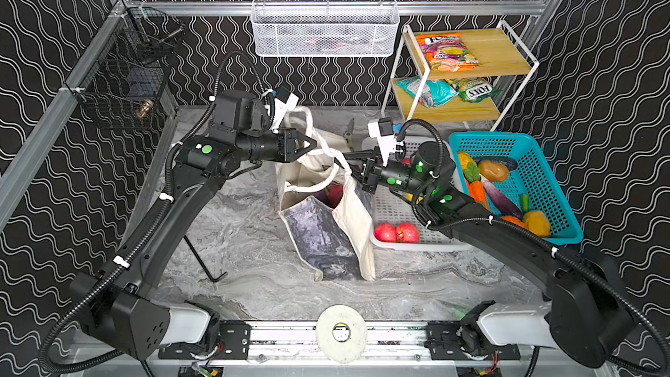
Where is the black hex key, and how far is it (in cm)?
(188, 239), 91.3 cm
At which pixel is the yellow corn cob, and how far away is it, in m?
(465, 158), 1.021 m
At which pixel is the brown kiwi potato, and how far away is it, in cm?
(498, 174), 100.0 cm
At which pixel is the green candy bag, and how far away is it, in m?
(475, 89), 1.019 m
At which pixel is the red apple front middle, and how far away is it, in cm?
(406, 232), 86.7 cm
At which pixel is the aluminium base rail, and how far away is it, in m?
(288, 341), 0.772 m
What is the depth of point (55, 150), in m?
0.699
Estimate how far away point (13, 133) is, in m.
0.608
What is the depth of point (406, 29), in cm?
93.8
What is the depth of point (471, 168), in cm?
100.4
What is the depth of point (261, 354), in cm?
74.8
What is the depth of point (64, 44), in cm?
73.3
